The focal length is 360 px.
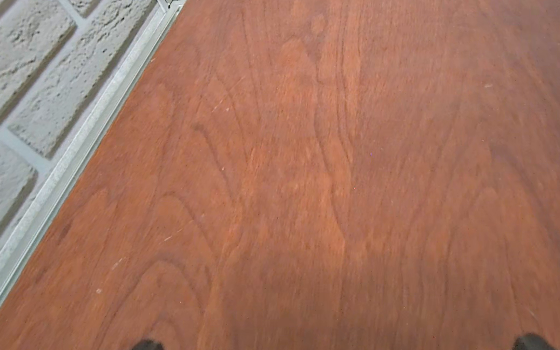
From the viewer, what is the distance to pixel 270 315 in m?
0.173

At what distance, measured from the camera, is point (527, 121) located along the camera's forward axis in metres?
0.177

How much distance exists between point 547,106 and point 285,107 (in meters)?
0.157

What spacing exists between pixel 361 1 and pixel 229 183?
0.175 m

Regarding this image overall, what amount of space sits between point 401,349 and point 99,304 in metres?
0.153

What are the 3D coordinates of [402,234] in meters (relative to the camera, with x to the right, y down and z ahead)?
(0.059, 0.027, 0.169)

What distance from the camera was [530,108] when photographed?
0.179m

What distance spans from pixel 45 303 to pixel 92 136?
0.151m

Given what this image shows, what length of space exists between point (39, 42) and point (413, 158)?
0.322 m

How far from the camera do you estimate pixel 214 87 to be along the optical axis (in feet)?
0.904

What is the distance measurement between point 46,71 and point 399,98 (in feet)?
0.982

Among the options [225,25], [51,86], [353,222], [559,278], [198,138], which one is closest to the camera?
[559,278]

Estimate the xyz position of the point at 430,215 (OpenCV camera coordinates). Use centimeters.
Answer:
(7.4, 1.8, 16.9)

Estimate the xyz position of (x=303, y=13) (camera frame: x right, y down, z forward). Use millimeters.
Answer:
(20, -126, 292)

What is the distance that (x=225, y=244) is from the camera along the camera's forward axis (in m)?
0.202

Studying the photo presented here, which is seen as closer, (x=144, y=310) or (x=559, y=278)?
(x=559, y=278)

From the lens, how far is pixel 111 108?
1.103 ft

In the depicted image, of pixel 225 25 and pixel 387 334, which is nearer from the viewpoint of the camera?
pixel 387 334

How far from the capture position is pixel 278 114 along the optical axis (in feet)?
0.784

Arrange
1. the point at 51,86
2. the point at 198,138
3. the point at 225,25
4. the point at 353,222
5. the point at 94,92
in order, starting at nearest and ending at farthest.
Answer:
the point at 353,222 → the point at 198,138 → the point at 225,25 → the point at 51,86 → the point at 94,92

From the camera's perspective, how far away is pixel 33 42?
0.330 meters

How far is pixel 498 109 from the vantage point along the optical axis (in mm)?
186

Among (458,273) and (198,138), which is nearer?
(458,273)
